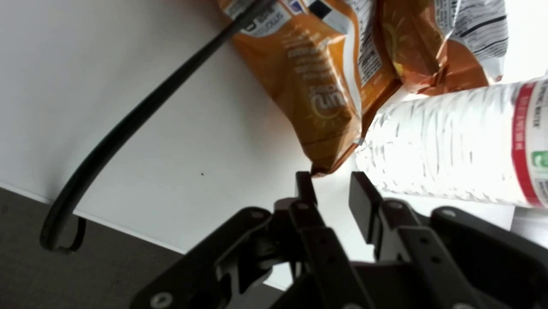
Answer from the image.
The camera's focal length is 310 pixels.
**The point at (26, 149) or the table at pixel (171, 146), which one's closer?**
the point at (26, 149)

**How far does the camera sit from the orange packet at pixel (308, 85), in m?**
Looks like 0.147 meters.

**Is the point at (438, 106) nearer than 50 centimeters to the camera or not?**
Yep

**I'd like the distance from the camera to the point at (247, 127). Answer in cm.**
Estimated at 17.9 centimeters.

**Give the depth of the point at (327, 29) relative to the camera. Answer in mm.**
Roughly 142 millimeters from the viewpoint.

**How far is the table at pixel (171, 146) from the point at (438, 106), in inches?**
Straight line: 6.0 inches.

